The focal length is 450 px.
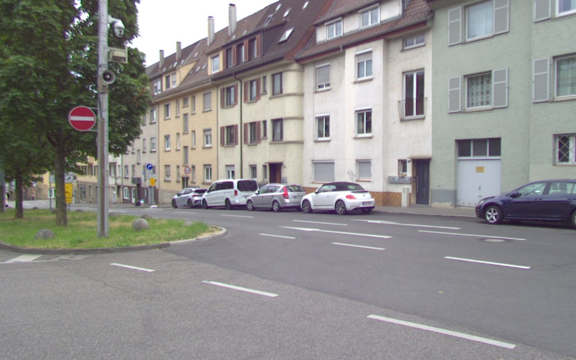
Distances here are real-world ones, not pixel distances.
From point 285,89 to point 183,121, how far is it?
16456 mm

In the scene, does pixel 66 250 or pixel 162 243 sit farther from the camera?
pixel 162 243

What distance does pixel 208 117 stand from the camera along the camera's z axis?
38328mm

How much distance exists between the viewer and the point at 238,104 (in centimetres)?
3400

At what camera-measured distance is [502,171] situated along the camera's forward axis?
1848 centimetres

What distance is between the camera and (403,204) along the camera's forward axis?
22505mm

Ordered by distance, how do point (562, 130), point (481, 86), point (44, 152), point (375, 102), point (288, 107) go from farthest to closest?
point (288, 107), point (375, 102), point (44, 152), point (481, 86), point (562, 130)

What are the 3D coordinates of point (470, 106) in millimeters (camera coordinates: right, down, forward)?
(8276, -3240, 20232)

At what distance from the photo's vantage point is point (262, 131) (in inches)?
1244

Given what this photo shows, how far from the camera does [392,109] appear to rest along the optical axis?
23242 millimetres

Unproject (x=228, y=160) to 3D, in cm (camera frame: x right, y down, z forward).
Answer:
(-458, -153, 3548)

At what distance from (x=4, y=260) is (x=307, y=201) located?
553 inches

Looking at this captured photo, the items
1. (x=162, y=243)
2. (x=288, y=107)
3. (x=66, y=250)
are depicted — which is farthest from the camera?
(x=288, y=107)

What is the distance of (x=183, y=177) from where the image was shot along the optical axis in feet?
139

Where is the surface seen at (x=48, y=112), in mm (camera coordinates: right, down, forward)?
(-7449, -2052, 14405)

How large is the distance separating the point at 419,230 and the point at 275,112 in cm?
1851

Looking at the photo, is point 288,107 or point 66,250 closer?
point 66,250

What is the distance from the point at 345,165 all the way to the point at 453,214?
28.6 feet

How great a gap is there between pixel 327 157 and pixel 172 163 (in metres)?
21.8

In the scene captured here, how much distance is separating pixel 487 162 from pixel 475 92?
317 centimetres

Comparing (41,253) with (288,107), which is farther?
(288,107)

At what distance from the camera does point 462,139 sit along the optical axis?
19992 mm

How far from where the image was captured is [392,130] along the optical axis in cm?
2325
